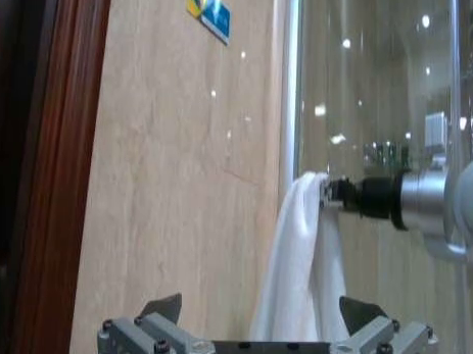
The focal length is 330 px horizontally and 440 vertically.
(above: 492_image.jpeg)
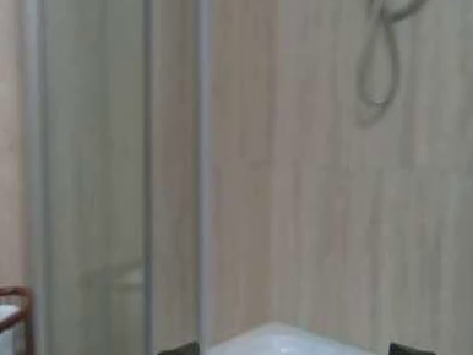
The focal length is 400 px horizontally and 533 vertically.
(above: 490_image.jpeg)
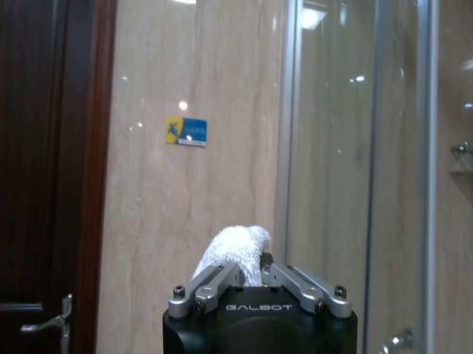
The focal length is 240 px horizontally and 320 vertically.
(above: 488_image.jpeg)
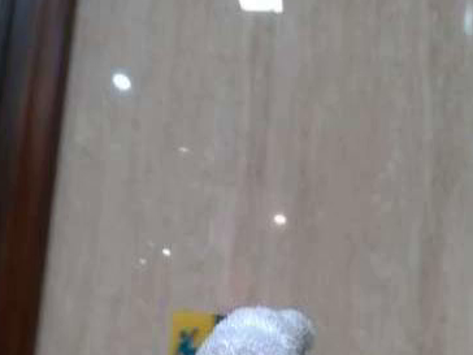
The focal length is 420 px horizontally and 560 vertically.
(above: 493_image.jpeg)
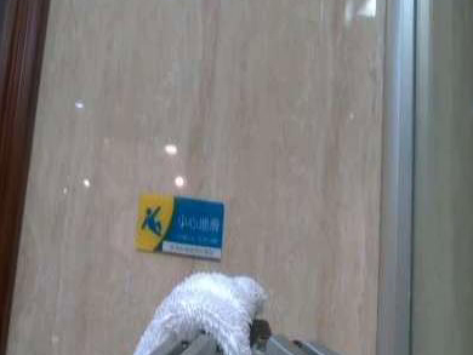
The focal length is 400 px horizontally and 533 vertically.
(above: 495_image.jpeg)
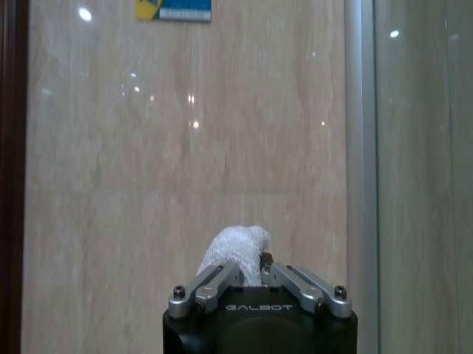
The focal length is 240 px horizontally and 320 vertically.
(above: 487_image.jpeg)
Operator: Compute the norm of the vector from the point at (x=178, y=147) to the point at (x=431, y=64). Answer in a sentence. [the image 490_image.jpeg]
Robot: Taking depth into account, the point at (x=178, y=147) and the point at (x=431, y=64) are 85.1 centimeters apart.
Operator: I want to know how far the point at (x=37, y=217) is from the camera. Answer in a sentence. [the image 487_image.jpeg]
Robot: The depth at the point at (x=37, y=217) is 36.3 centimeters.
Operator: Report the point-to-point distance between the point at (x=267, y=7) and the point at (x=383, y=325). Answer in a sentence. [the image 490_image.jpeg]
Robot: The actual distance between the point at (x=267, y=7) and the point at (x=383, y=325) is close to 89.3 centimeters.
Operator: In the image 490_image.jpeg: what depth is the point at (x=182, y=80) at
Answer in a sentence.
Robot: Looking through the camera, the point at (x=182, y=80) is about 62.7 centimeters away.
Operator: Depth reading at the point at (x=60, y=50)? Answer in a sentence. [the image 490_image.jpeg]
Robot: The point at (x=60, y=50) lies at roughly 84.3 centimeters from the camera.
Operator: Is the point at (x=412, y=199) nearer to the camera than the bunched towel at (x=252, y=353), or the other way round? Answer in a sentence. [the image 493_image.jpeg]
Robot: Of the bunched towel at (x=252, y=353) and the point at (x=412, y=199), the lower depth value goes to the bunched towel at (x=252, y=353).
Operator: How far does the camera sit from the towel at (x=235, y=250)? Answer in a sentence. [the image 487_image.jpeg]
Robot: Seen from the camera, the towel at (x=235, y=250) lies at a depth of 17.2 centimeters.
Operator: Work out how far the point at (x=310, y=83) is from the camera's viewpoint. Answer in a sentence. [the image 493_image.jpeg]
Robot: Looking through the camera, the point at (x=310, y=83) is about 48.4 centimeters away.
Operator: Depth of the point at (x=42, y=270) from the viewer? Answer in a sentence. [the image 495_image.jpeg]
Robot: Seen from the camera, the point at (x=42, y=270) lies at a depth of 52.3 centimeters.
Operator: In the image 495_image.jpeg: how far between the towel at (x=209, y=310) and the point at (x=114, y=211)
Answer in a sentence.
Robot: From the towel at (x=209, y=310) to the point at (x=114, y=211) it is 40.0 centimeters.
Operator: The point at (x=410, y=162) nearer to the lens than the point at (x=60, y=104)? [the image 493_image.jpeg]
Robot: yes
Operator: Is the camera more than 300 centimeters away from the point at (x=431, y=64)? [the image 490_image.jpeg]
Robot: no
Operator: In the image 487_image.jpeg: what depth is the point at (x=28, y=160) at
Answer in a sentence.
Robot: The point at (x=28, y=160) appears at a camera distance of 36.3 centimeters.
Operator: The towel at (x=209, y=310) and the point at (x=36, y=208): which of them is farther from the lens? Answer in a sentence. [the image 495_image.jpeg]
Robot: Between the towel at (x=209, y=310) and the point at (x=36, y=208), the object deeper in the scene is the point at (x=36, y=208).
